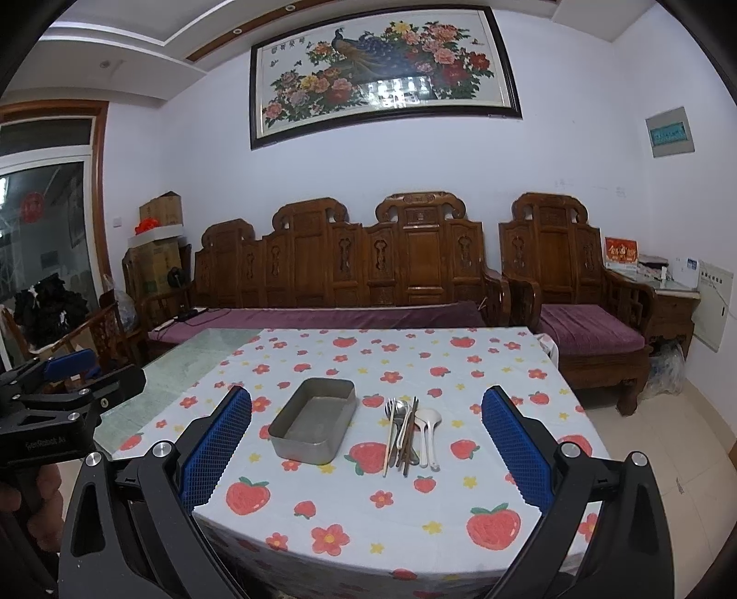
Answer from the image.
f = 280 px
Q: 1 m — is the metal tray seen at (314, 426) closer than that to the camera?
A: yes
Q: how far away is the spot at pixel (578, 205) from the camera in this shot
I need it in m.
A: 1.28 m
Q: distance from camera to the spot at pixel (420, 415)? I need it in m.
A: 0.53 m
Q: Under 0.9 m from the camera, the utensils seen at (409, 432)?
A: yes
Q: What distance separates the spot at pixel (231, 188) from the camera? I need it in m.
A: 1.82 m
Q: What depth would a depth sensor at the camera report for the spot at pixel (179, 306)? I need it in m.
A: 1.85 m
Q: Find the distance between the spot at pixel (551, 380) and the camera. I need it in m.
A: 0.59 m
